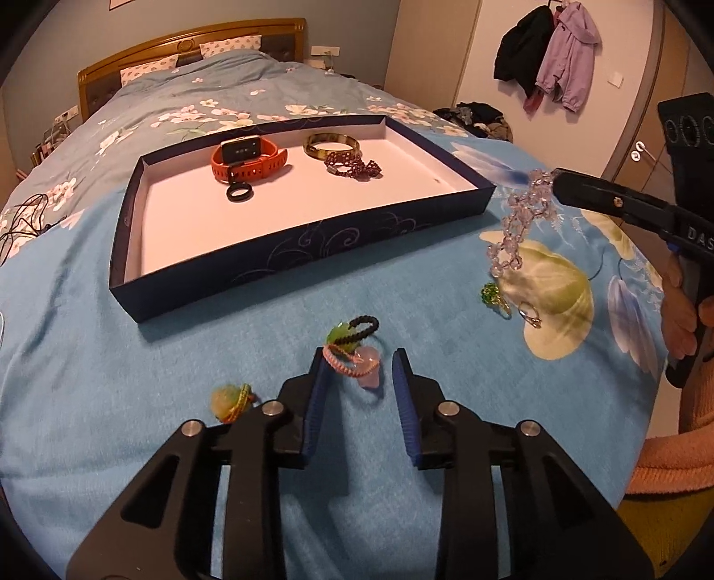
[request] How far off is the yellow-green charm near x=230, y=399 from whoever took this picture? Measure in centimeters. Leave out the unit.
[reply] 10.1
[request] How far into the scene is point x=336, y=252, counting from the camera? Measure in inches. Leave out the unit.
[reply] 6.8
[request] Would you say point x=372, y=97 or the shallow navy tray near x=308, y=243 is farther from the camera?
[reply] point x=372, y=97
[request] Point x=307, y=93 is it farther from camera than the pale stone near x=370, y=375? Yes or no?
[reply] yes
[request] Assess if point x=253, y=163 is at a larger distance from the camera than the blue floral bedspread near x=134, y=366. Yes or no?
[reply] yes
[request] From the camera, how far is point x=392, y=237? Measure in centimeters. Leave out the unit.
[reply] 19.4
